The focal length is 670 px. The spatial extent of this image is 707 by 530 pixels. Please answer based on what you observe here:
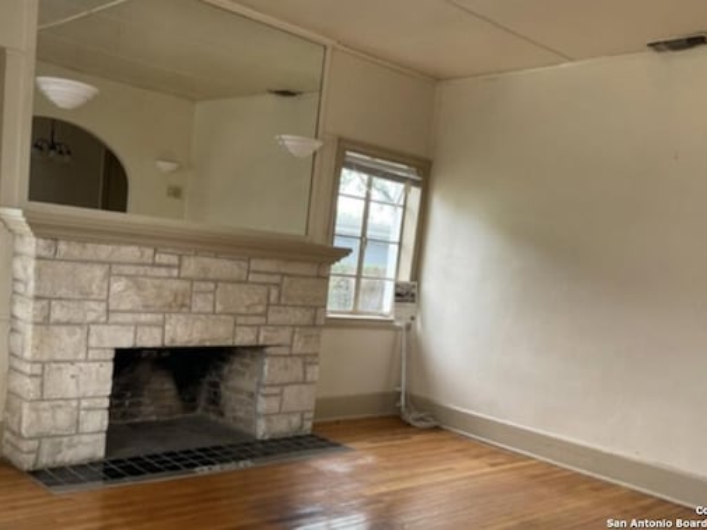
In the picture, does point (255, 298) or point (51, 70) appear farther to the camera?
point (255, 298)

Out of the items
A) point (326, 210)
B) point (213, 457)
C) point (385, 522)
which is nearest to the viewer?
point (385, 522)

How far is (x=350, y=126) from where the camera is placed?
4.82 meters

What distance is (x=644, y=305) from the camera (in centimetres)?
410

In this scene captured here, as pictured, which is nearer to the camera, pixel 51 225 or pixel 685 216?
pixel 51 225

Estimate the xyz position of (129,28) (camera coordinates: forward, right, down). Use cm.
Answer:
(369, -125, -132)

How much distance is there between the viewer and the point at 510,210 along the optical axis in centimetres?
483

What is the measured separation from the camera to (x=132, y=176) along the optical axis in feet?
12.4

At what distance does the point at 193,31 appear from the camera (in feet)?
13.0

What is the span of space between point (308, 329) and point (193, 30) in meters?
2.02

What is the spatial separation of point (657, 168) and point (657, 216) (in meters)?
0.29

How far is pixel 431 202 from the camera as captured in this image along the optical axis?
5.35 metres

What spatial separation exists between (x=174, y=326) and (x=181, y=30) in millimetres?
1735

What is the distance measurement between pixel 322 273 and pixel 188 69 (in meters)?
1.56

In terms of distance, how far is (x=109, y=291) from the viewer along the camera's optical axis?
11.6 ft

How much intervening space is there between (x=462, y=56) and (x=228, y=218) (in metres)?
1.97

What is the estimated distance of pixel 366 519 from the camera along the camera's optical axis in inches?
126

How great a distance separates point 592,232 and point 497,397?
1345 mm

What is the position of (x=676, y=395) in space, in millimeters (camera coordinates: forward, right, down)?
(3942, 1874, 755)

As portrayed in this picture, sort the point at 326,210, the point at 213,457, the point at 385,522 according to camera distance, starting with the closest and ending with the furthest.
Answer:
the point at 385,522, the point at 213,457, the point at 326,210

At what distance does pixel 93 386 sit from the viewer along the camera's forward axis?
351 cm

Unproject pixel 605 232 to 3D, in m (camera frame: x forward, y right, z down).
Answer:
(4.30, 1.60, -0.20)

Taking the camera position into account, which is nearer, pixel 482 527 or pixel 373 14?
pixel 482 527
